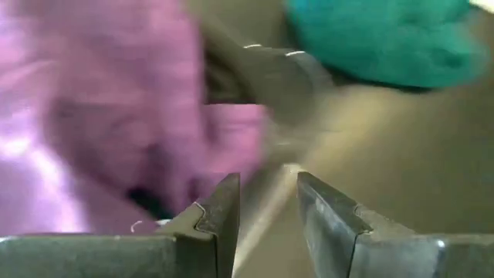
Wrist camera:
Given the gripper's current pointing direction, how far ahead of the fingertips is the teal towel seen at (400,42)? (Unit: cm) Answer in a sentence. The remaining forward travel before the fingers are even with the teal towel seen at (400,42) is 14.3 centimetres.
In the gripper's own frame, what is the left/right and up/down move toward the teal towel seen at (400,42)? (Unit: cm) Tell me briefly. Go 12.5 centimetres to the right and 6.3 centimetres up.
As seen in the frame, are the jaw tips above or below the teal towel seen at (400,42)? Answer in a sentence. In the frame, the jaw tips are below the teal towel seen at (400,42).
